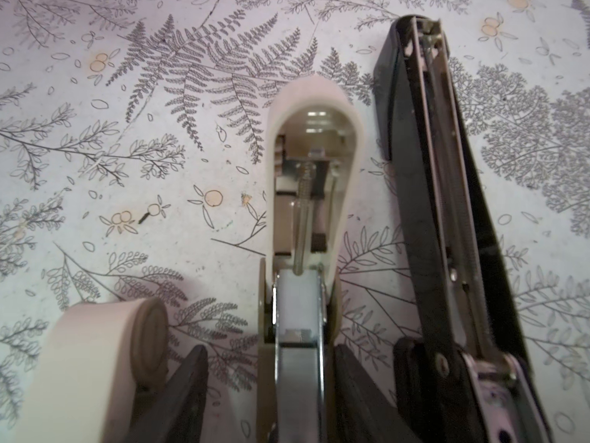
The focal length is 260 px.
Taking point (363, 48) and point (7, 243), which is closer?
point (7, 243)

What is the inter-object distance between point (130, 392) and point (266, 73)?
0.149 meters

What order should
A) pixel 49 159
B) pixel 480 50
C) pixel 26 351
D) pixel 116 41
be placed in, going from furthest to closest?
pixel 480 50
pixel 116 41
pixel 49 159
pixel 26 351

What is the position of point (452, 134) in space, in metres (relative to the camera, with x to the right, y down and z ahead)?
(0.061, -0.032, 0.107)

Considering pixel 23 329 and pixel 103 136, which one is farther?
pixel 103 136

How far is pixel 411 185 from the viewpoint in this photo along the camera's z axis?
0.111 metres

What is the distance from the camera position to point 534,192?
0.449 ft

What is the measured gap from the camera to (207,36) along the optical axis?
150mm

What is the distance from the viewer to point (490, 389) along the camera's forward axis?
8.2 centimetres

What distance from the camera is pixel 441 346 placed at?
3.50 inches

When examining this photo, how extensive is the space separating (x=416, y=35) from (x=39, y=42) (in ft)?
0.687

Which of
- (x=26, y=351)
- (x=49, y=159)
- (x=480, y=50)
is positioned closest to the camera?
(x=26, y=351)

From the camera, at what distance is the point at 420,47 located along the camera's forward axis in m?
0.121

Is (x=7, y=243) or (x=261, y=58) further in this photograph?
(x=261, y=58)

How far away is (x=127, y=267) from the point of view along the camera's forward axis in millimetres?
105

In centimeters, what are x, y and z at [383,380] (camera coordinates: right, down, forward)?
(3.2, 5.6, 10.4)

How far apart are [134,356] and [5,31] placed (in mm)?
205

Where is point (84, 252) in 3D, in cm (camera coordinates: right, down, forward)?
(-9.2, 1.3, 10.5)

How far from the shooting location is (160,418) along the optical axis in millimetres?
62

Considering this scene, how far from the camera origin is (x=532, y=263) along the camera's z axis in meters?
0.125

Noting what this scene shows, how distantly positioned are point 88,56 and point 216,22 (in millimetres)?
78

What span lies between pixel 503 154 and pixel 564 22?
4.56 inches

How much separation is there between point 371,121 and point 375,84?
0.021 meters
